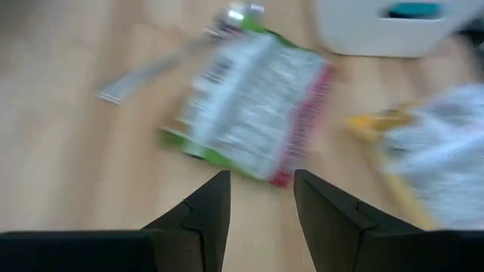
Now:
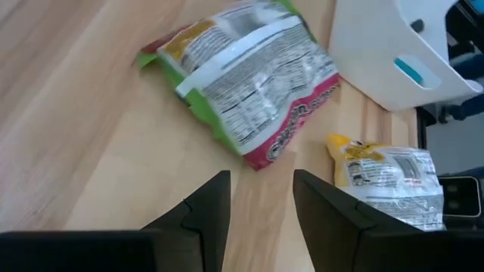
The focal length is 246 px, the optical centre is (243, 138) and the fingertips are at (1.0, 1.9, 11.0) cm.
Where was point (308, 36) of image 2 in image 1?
[280, 47]
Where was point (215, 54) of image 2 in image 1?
[203, 112]
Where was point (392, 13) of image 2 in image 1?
out of view
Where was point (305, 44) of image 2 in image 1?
[278, 56]
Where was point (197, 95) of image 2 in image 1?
[206, 149]
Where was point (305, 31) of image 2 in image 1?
[276, 43]
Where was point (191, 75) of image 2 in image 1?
[195, 137]
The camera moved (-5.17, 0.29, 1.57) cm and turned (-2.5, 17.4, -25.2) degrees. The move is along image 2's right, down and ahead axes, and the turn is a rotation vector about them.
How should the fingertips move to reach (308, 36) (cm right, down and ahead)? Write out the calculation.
Match in image 1: (280, 47)
Lens distortion: small
Without the rotation = (280, 47) rotated by (2.5, -17.4, 25.2) degrees = (245, 45)
Disparity in x = 245 - 308 = -63 px
Pixels from centre = 245 - 243 = 2 px
Depth = (focal length · move right - pixels from centre · move ahead) / disparity = (246 · (-5.17) - 2 · 1.57) / (-63) = (-1271.82 - 3.14) / (-63) = -1274.96 / (-63) = 20.2 cm
Right of the camera = (x - centre x) · depth / focal length = (308 - 243) · 20.2 / 246 = 5.3 cm
Down from the camera = (y - centre y) · depth / focal length = (36 - 138) · 20.2 / 246 = -8.4 cm
Offset = (right, down, depth) - fingertips = (5.3, -8.4, 20.2) - (1.0, 1.9, 11.0) = (4.3, -10.3, 9.2) cm
If I closed now, would that point be between the fingertips? no
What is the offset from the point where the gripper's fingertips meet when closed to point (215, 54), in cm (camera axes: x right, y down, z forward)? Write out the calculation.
Match in image 1: (203, 112)
Lens distortion: small
Without the rotation = (203, 112) rotated by (2.5, -17.4, 25.2) degrees = (141, 65)
Disparity in x = 141 - 215 = -74 px
Pixels from centre = 141 - 243 = -102 px
Depth = (focal length · move right - pixels from centre · move ahead) / disparity = (246 · (-5.17) - (-102) · 1.57) / (-74) = (-1271.82 - (-160.14)) / (-74) = -1111.68 / (-74) = 15.0 cm
Right of the camera = (x - centre x) · depth / focal length = (215 - 243) · 15.0 / 246 = -1.7 cm
Down from the camera = (y - centre y) · depth / focal length = (54 - 138) · 15.0 / 246 = -5.1 cm
Offset = (right, down, depth) - fingertips = (-1.7, -5.1, 15.0) - (1.0, 1.9, 11.0) = (-2.7, -7.0, 4.0) cm
If I closed now, would that point be between the fingertips? no
